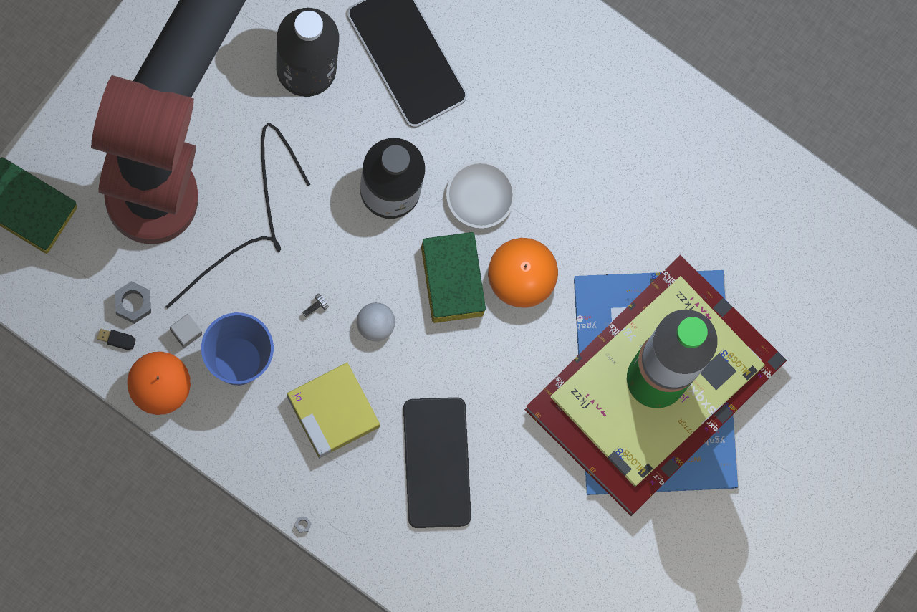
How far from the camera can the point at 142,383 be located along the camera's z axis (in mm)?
3553

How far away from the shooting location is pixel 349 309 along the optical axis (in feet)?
11.952

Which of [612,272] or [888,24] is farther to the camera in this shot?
[888,24]

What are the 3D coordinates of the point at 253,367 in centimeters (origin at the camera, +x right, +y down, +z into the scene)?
(-22.6, 6.8, 362.0)

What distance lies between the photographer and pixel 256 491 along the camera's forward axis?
360.0cm

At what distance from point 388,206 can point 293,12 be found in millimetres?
236

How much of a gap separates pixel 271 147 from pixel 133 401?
33.1cm

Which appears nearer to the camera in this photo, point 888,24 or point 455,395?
point 455,395

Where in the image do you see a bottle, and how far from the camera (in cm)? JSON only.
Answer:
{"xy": [392, 178], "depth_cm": 354.1}

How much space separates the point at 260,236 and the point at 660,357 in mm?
532

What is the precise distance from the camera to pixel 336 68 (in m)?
3.664

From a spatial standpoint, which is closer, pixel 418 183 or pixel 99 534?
pixel 418 183

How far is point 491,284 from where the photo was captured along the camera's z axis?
361.8 centimetres

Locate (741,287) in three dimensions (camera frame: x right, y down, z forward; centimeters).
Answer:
(31.7, -2.0, 367.4)

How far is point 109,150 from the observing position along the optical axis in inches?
130.18

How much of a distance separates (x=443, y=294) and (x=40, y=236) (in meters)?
0.447

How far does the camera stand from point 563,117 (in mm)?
3697

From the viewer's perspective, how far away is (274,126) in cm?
367.2
